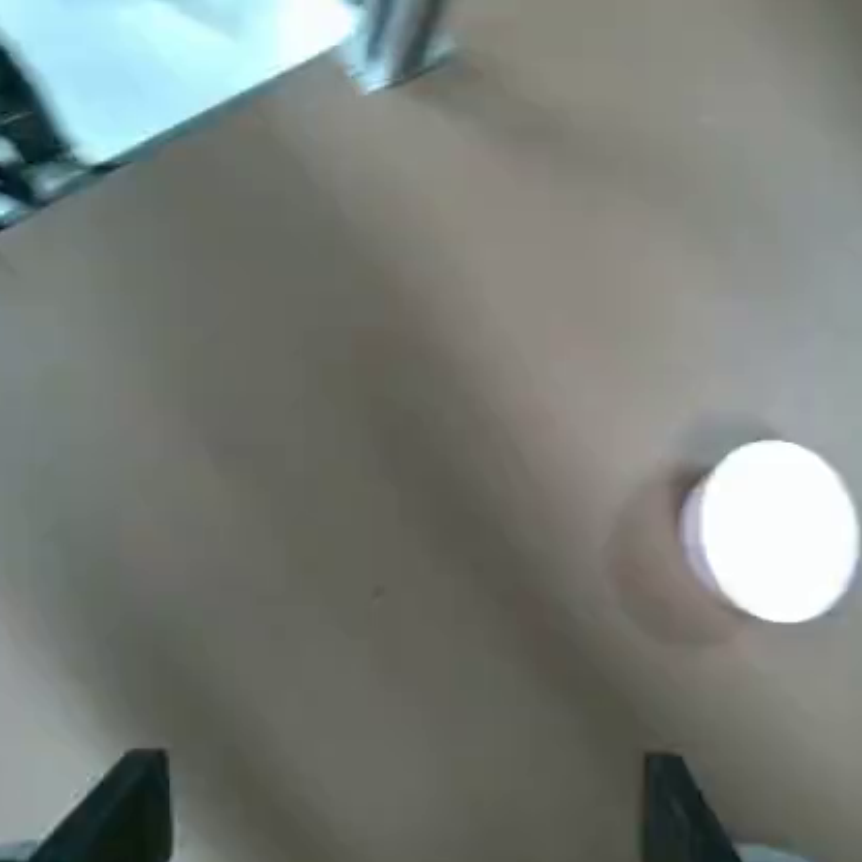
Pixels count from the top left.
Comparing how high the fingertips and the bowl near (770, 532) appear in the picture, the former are lower.
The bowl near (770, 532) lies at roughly 524 mm from the camera.
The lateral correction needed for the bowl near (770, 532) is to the right.
